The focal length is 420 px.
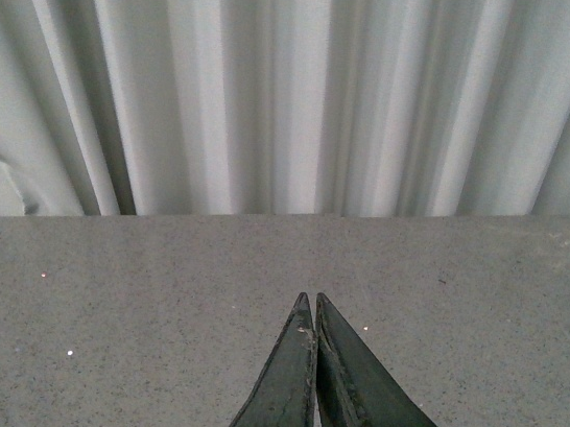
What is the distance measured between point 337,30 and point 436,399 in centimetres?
44.1

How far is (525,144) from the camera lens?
618 millimetres

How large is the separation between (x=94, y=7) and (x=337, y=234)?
0.446 m

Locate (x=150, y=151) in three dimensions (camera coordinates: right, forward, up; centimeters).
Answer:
(-20.1, 61.3, 9.2)

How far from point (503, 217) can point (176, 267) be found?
50.9 centimetres

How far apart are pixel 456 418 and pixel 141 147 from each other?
51.0cm

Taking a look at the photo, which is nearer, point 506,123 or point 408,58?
point 408,58

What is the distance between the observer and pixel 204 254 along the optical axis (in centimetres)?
56.9

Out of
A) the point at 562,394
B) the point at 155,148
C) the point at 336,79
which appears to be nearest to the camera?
the point at 562,394

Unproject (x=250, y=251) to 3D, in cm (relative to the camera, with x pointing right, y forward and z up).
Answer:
(-4.9, 57.9, -5.2)

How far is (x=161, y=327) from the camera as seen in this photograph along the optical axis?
455 mm

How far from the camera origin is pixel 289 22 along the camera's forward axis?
0.539 m

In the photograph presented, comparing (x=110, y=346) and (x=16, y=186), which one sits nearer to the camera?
(x=110, y=346)

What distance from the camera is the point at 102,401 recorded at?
1.237 feet

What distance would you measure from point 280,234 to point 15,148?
1.325 ft

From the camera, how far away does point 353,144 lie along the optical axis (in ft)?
2.127

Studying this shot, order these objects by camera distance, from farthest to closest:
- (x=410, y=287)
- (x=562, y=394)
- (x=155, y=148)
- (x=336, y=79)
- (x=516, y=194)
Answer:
(x=516, y=194), (x=155, y=148), (x=336, y=79), (x=410, y=287), (x=562, y=394)

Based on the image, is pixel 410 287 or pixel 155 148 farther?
pixel 155 148

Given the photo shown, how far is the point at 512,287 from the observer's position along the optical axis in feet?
1.724

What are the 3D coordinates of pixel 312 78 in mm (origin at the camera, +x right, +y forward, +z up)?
(37, 561, 182)

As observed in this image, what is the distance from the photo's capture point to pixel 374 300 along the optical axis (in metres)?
0.501

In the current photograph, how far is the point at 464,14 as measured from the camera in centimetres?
54.1

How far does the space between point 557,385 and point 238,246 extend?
391 mm
